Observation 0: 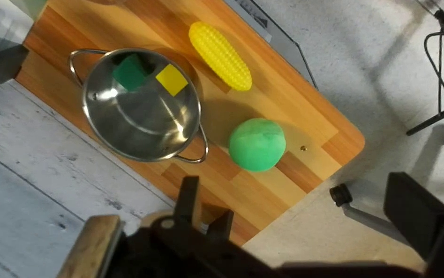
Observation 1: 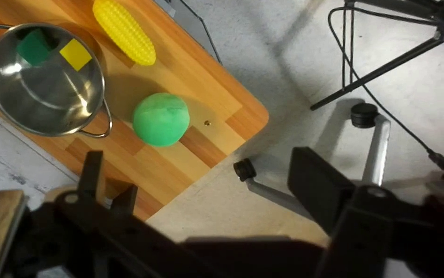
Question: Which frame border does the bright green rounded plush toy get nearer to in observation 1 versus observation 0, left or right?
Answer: left

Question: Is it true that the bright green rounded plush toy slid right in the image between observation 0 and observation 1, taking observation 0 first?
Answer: no

